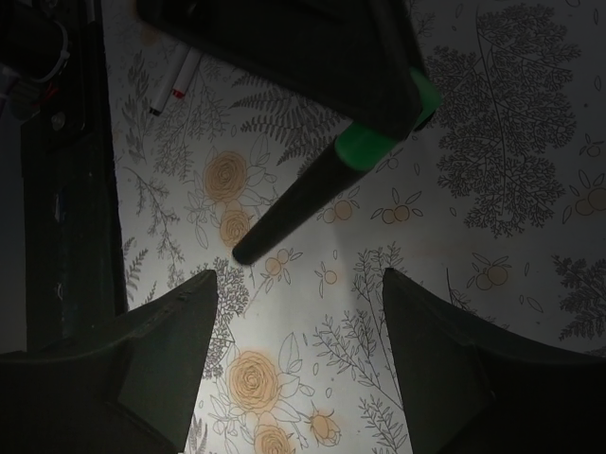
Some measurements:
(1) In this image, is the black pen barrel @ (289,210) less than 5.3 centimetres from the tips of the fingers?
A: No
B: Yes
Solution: B
